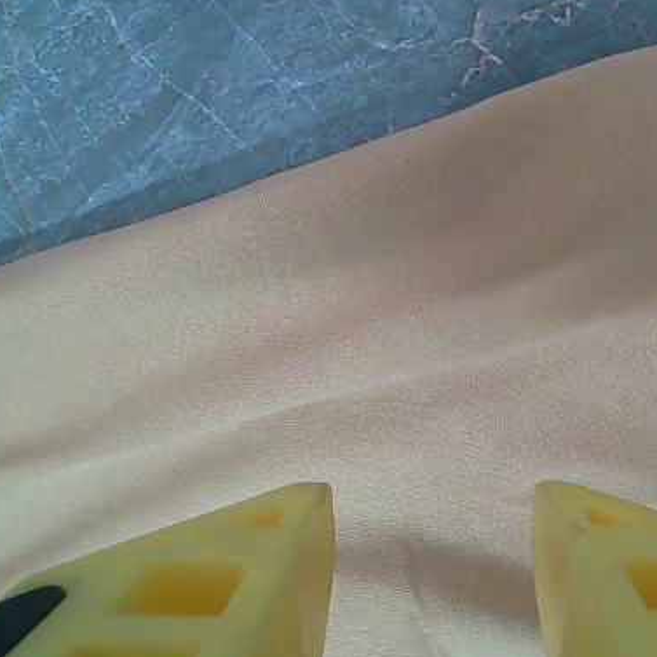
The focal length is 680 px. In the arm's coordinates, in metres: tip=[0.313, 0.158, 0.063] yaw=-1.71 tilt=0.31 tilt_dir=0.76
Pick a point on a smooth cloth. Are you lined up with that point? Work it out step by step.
Smooth cloth: pixel (563, 333)
Spot straight below the gripper: (490, 372)
Offset right in the picture ≈ 0.015 m
Offset up in the picture ≈ 0.009 m
Picture right, in the arm's axes = (cos(yaw), sin(yaw)) = (cos(-1.71), sin(-1.71)) = (-0.139, -0.990)
Picture up, in the arm's axes = (-sin(yaw), cos(yaw)) = (0.990, -0.139)
Move = offset right × picture right + offset up × picture up = 0.015 × (-0.139, -0.990) + 0.009 × (0.990, -0.139) = (0.007, -0.016) m
Goal = tip + move = (0.313, 0.158) + (0.007, -0.016) = (0.320, 0.142) m
Length of the move = √(0.007² + (-0.016)²) = 0.017 m
Lined up (within 0.02 m)? 0.017 < 0.02, so yes
